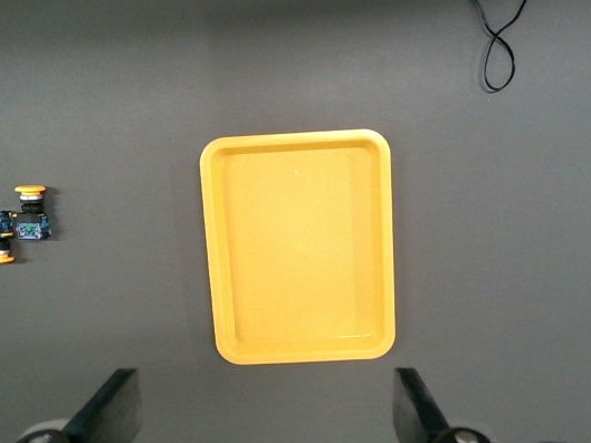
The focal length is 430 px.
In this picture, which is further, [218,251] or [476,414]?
[476,414]

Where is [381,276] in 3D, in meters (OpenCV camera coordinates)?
(0.126, 0.081, 0.636)

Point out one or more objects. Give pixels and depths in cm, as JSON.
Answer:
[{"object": "yellow tray", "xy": [299, 247], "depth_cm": 64.8}]

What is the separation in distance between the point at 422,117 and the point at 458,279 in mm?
246

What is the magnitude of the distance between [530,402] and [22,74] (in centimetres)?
92.0

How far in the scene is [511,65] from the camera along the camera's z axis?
0.616 m

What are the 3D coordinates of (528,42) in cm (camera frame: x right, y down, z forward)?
(32.7, -25.0, 61.2)

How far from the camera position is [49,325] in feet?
2.205

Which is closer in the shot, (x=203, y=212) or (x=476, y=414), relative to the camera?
(x=203, y=212)

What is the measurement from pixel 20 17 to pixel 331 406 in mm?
748

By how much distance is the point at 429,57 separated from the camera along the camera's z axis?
0.617 meters

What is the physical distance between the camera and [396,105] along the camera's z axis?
0.625 metres

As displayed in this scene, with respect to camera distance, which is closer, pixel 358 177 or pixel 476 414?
pixel 358 177

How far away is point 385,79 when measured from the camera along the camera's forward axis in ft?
2.038

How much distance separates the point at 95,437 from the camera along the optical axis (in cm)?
11.5

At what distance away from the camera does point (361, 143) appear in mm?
618

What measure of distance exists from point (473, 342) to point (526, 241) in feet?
0.564

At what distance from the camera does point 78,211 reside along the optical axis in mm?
651
